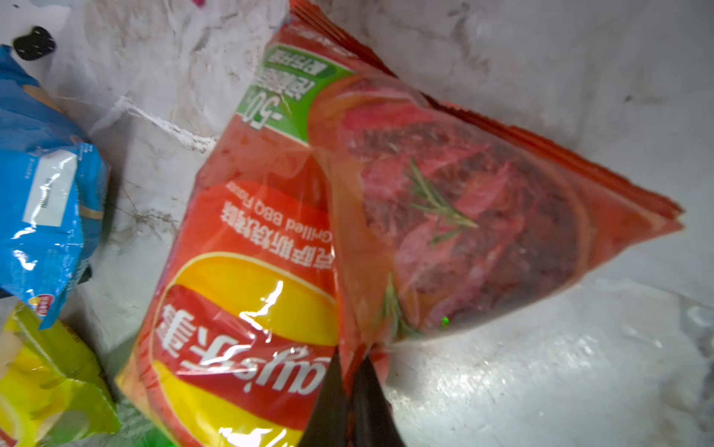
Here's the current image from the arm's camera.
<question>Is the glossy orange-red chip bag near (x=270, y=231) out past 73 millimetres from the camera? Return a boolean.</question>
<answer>true</answer>
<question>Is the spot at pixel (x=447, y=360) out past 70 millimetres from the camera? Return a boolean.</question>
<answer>true</answer>
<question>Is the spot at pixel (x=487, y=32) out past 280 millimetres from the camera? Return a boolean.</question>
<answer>false</answer>
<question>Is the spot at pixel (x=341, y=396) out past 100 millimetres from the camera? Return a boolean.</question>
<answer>false</answer>
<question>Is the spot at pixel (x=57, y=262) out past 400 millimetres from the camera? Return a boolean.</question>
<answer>false</answer>
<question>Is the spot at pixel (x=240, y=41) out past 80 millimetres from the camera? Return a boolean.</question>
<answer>true</answer>
